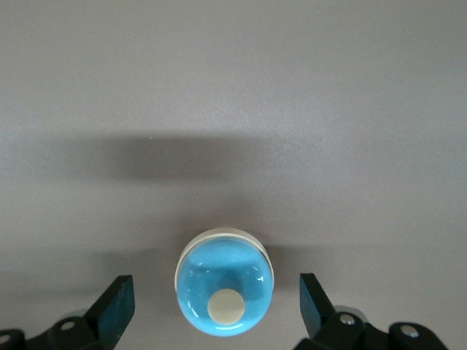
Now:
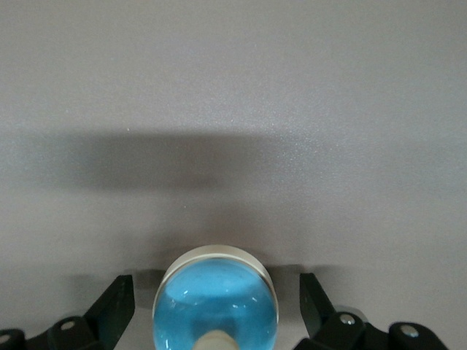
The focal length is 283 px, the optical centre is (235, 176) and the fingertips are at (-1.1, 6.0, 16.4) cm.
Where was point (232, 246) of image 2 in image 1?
[237, 228]
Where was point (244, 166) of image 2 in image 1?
[243, 164]
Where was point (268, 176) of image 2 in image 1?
[263, 171]
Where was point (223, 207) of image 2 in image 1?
[227, 197]
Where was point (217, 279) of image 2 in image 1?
[225, 252]
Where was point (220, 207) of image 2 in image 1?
[224, 197]
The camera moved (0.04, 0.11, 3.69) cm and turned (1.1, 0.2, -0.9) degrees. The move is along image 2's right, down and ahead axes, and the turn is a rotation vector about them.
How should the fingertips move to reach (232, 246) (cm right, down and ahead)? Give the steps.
In image 1: (237, 228)
Lens distortion: small
With the camera's turn undone = (237, 228) rotated by (-1.1, -0.2, 0.9) degrees = (235, 234)
Parallax in y = 234 - 246 = -12 px
Pixels from centre = 234 - 176 = 58 px
Depth = (focal length * move down - pixels from centre * move ahead) / parallax = (283 * 0.11 - 58 * 3.69) / (-12) = (31.13 - 214.02) / (-12) = -182.89 / (-12) = 15.2 cm
Right of the camera = (x - centre x) * depth / focal length = (232 - 235) * 15.2 / 283 = -0.2 cm
Down from the camera = (y - centre y) * depth / focal length = (246 - 176) * 15.2 / 283 = 3.8 cm
Offset = (right, down, depth) - fingertips = (-0.2, 3.8, 15.2) - (-1.1, 6.0, 16.4) = (0.9, -2.2, -1.2) cm
Between the fingers? no
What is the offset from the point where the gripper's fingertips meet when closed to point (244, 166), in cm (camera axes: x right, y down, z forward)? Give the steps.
In image 1: (243, 164)
Lens distortion: small
With the camera's turn undone = (243, 164) rotated by (-1.1, -0.2, 0.9) degrees = (242, 170)
Parallax in y = 170 - 166 = 4 px, too small to triangulate
Depth ~ 14.9 cm
Right of the camera = (x - centre x) * depth / focal length = (244 - 235) * 14.9 / 283 = 0.5 cm
Down from the camera = (y - centre y) * depth / focal length = (166 - 176) * 14.9 / 283 = -0.5 cm
Offset = (right, down, depth) - fingertips = (0.5, -0.5, 14.9) - (-1.1, 6.0, 16.4) = (1.6, -6.5, -1.5) cm
Between the fingers? no
